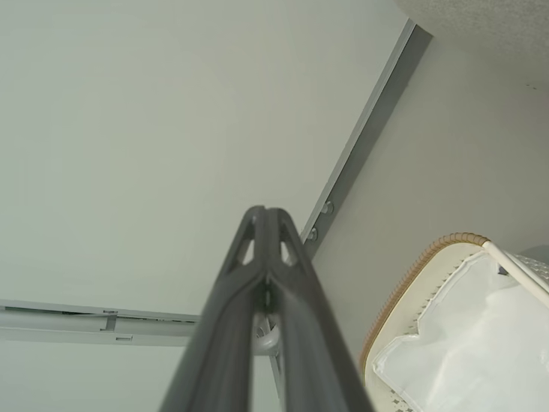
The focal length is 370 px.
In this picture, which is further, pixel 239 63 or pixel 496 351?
pixel 239 63

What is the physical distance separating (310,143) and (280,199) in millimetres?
150

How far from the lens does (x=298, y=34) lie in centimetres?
64.2

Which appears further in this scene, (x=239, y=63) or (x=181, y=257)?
(x=181, y=257)

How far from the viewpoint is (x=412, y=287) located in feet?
1.59

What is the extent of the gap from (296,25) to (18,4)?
45.0 cm

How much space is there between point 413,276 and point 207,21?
0.51 meters

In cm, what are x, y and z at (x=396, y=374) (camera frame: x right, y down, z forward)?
(16.8, 23.4, 53.0)

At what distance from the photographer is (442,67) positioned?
2.236ft

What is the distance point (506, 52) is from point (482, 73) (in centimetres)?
36.9

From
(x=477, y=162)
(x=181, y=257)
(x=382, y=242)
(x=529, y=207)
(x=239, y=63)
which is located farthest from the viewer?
(x=181, y=257)

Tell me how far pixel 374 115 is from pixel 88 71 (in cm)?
59.8

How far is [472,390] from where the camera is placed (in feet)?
1.57

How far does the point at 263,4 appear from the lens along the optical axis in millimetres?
603

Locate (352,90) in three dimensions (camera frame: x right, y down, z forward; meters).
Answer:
(0.152, -0.227, 0.725)

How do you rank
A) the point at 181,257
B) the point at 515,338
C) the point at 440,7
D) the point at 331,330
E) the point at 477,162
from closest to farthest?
1. the point at 331,330
2. the point at 440,7
3. the point at 515,338
4. the point at 477,162
5. the point at 181,257

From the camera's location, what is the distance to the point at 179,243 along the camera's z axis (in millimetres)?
867

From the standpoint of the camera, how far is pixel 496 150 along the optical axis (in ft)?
1.83

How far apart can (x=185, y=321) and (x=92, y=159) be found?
0.53m

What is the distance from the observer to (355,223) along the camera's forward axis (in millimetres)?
860

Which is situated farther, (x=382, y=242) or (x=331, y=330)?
(x=382, y=242)

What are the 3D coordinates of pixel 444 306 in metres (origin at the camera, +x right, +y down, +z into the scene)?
(0.220, 0.131, 0.497)

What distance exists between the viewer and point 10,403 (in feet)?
2.14
